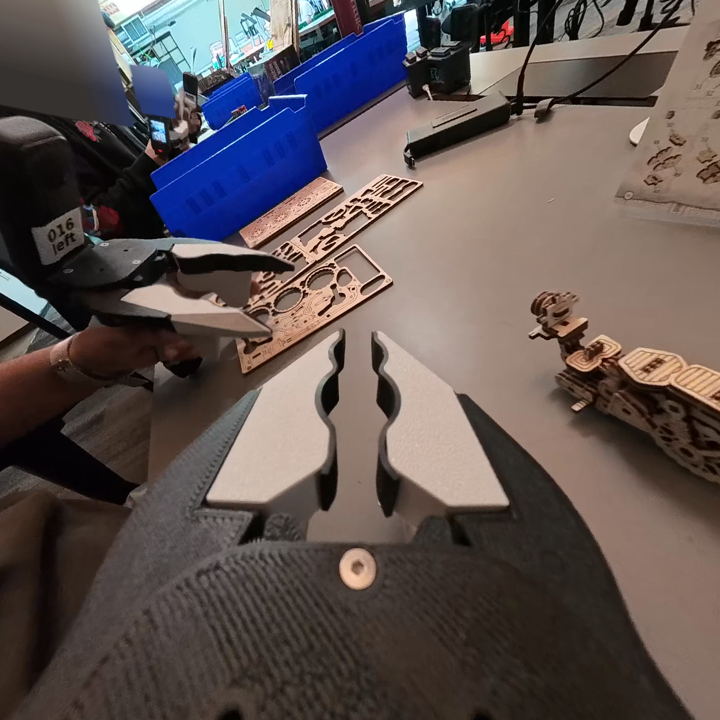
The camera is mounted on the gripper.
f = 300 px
Comparing the spot at pixel <11, 692> with the black power brick @ <456, 128>, the nearer to the camera is the spot at pixel <11, 692>.
The estimated depth of the spot at pixel <12, 191> from the camera is 17.3 cm.
The spot at pixel <230, 503> appears at a camera distance of 6.4 cm.
The depth of the spot at pixel <277, 229> is 44.5 cm.
Given the spot at pixel <157, 494> and the spot at pixel <60, 552>, the farther one from the lens is the spot at pixel <60, 552>.
The depth of the spot at pixel <672, 226> is 20.9 cm.
